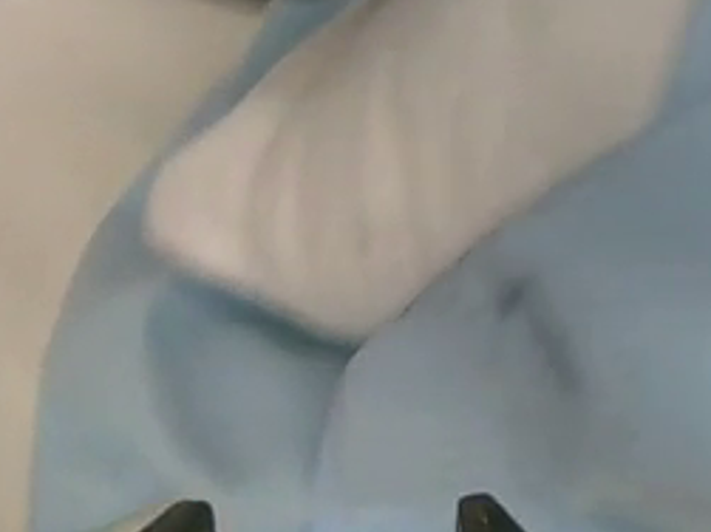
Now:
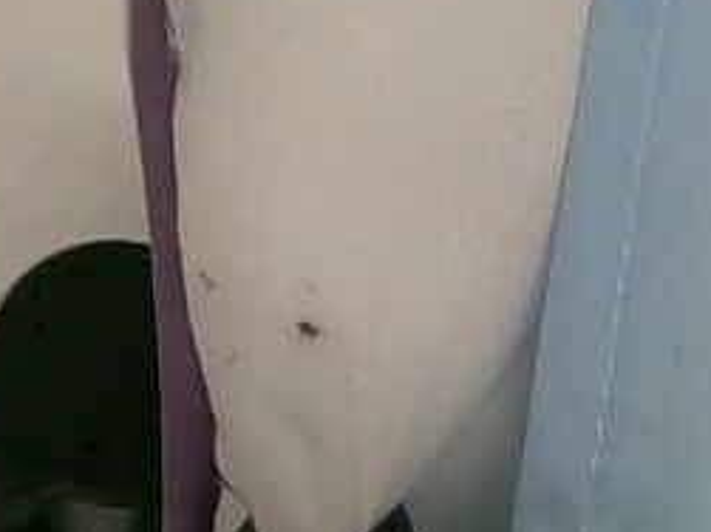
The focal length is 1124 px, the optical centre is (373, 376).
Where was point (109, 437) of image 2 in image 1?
moved
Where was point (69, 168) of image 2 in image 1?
out of view
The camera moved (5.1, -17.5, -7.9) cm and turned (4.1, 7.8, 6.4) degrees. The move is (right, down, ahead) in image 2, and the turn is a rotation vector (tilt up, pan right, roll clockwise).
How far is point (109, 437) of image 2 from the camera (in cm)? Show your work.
In image 1: it moved, so can't triangulate
Estimated depth ≈ 21.4 cm
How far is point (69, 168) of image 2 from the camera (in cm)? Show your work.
In image 1: out of view, so can't triangulate
Estimated depth ≈ 51.5 cm
